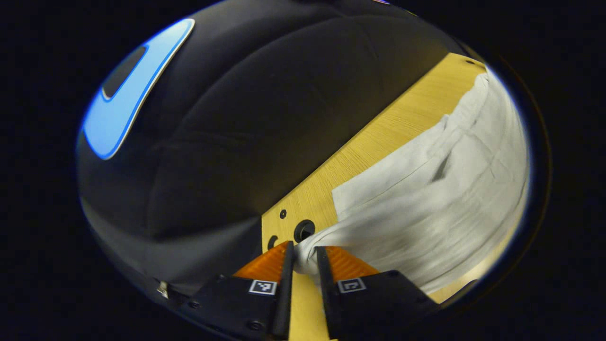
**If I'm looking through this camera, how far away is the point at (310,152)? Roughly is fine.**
The camera is 29cm from the point at (310,152).

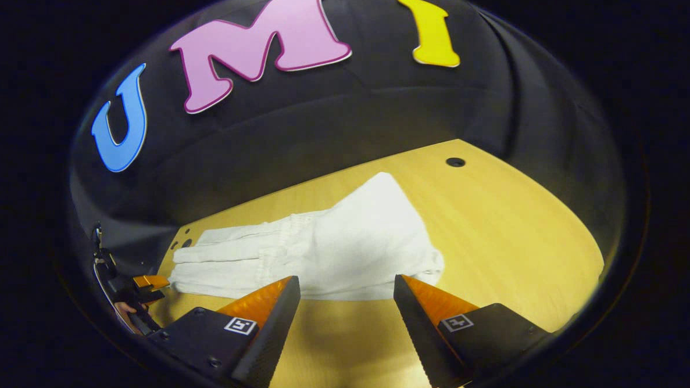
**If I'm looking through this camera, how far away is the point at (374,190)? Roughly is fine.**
The camera is 32cm from the point at (374,190).

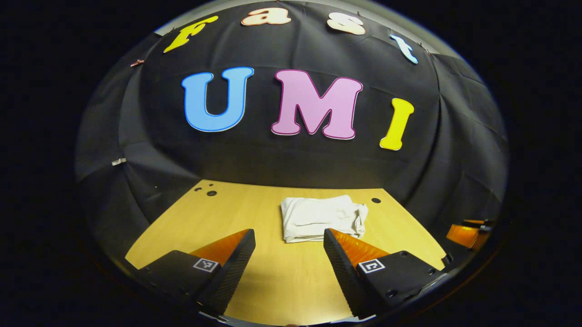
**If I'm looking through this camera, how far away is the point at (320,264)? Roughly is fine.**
The camera is 33cm from the point at (320,264).

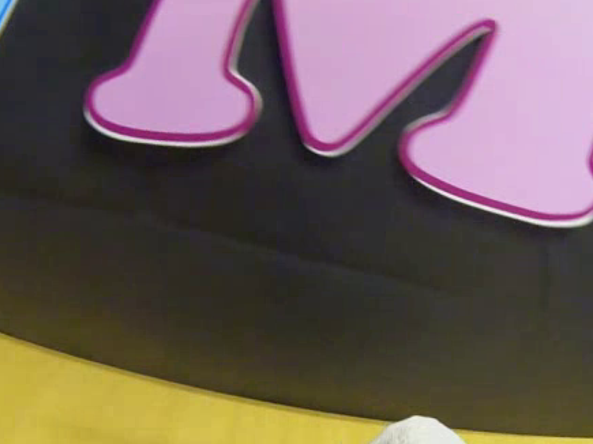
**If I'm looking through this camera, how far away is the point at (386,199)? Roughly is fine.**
The camera is 29cm from the point at (386,199).

